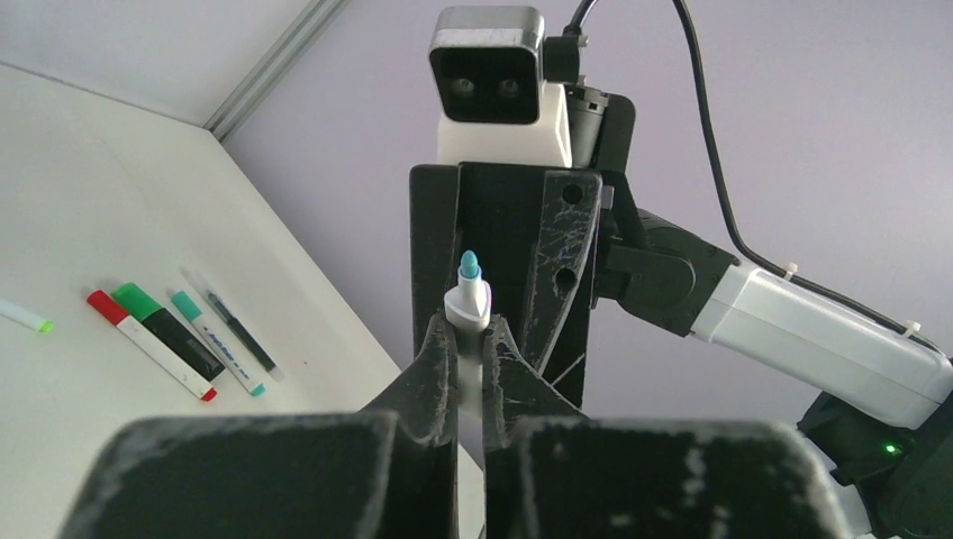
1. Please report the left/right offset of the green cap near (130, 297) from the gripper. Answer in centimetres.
Left: 28.3 cm
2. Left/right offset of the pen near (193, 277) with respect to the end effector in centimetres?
Left: 28.9 cm
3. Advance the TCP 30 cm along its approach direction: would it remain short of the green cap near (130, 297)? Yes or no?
No
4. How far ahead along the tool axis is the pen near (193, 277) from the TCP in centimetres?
22.6 cm
